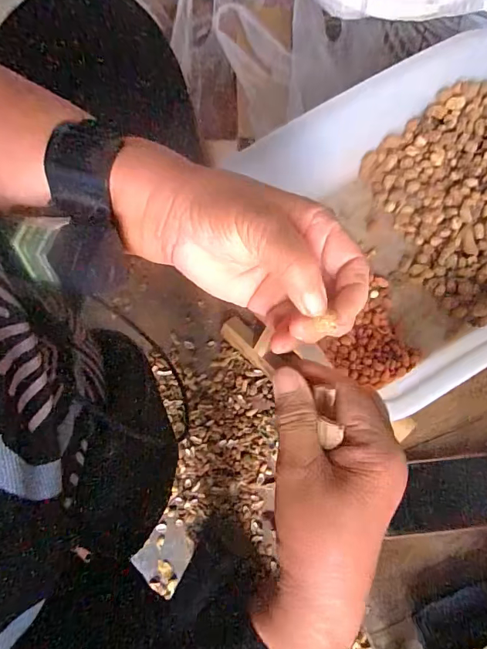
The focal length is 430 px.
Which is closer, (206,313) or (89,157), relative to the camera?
(89,157)

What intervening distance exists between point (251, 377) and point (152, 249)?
541 millimetres

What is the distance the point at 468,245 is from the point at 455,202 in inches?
1.96

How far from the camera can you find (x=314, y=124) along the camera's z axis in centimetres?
44.8

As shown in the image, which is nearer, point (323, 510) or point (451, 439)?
point (323, 510)

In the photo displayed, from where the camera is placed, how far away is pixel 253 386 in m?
0.78

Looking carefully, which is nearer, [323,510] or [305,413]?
[323,510]

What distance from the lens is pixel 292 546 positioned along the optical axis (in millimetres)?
197

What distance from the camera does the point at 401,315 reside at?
0.46 m

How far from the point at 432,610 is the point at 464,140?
0.51m

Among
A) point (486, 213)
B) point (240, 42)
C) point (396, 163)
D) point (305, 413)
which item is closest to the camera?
point (305, 413)

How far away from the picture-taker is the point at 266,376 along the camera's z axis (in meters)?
0.78

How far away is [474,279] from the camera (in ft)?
1.46

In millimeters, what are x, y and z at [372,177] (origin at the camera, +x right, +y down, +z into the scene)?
(153, -169, 510)

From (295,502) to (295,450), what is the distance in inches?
1.02

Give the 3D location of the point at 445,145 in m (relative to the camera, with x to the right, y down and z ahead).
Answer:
(0.228, -0.198, 0.484)

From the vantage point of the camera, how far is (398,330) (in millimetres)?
450

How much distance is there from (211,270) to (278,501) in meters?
0.14

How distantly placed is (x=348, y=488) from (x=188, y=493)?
0.60 m

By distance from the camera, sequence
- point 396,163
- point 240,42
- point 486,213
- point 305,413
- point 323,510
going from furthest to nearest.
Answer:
point 240,42
point 396,163
point 486,213
point 305,413
point 323,510

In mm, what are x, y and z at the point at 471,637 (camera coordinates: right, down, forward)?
(231, 318, 385)

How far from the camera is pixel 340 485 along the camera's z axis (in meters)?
0.20

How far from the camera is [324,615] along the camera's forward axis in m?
0.18
